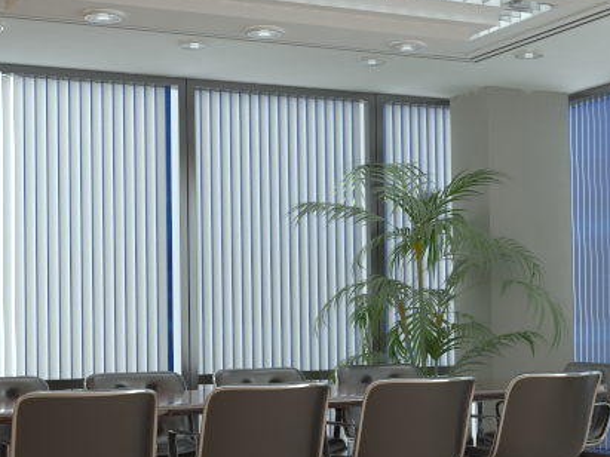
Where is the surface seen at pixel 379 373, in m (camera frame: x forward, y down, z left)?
(9.09, 1.01, -0.52)

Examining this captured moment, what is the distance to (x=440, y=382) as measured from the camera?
663 centimetres

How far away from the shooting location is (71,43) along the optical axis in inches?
353

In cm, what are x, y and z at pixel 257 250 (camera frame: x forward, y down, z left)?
(1041, 17, 37)

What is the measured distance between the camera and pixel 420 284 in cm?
992

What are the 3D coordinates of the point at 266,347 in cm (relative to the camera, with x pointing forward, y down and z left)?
(1037, 94, 30)

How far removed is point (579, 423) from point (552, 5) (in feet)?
8.36

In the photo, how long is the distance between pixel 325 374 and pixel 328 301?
943 millimetres

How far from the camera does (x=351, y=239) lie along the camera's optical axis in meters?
10.8

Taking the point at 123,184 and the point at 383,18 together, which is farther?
the point at 123,184

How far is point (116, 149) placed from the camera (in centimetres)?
1000

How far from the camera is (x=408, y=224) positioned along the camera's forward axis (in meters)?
11.0

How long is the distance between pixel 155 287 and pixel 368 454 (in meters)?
3.75

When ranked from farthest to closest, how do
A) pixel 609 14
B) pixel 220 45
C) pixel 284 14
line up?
pixel 220 45, pixel 609 14, pixel 284 14

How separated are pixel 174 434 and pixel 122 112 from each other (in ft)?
12.8

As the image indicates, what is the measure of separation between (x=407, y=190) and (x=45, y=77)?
3.08 metres

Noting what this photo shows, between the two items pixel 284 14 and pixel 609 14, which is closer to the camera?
pixel 284 14

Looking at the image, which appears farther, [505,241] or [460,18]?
[505,241]

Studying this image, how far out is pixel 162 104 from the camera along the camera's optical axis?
33.4ft

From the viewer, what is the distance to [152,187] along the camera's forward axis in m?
10.1

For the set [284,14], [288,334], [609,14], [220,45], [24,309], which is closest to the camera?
[284,14]

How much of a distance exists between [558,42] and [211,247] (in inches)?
125

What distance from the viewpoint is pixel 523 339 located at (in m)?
9.88
